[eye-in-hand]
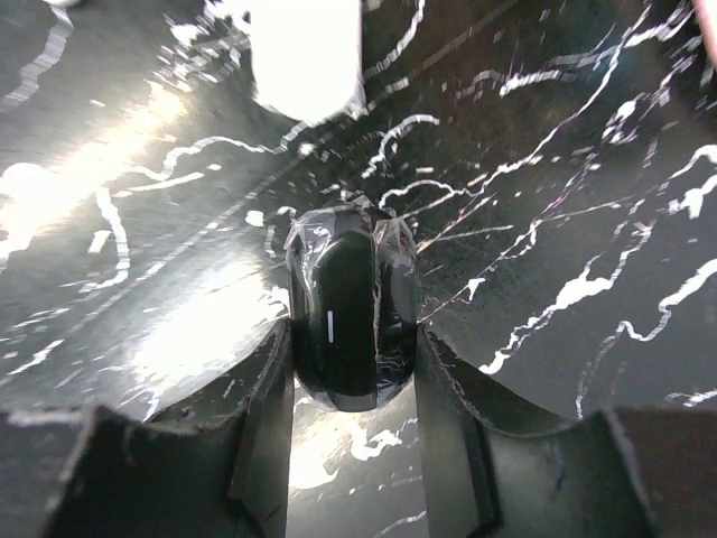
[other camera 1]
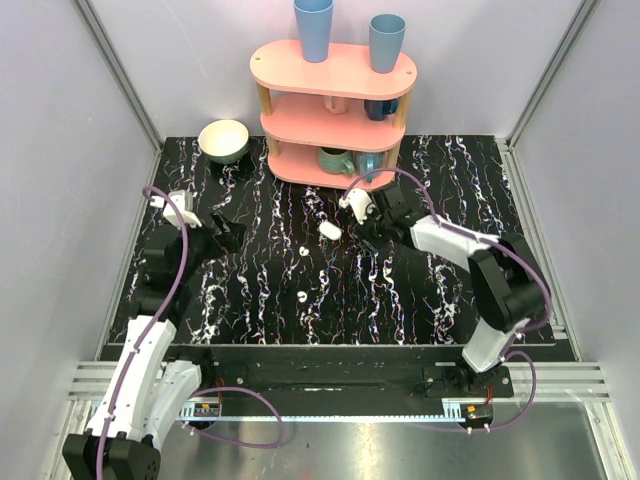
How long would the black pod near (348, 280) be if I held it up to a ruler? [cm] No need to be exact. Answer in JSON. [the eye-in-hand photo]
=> {"value_cm": 6}
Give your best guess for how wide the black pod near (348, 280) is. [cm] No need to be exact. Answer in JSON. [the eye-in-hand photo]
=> {"value_cm": 4}
